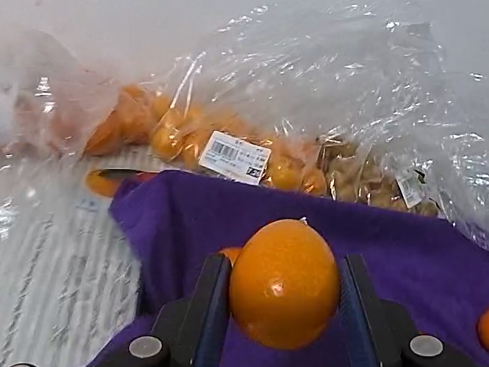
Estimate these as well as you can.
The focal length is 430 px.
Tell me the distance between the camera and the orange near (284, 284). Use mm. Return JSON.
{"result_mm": 102}
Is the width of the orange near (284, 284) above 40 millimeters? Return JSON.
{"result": false}
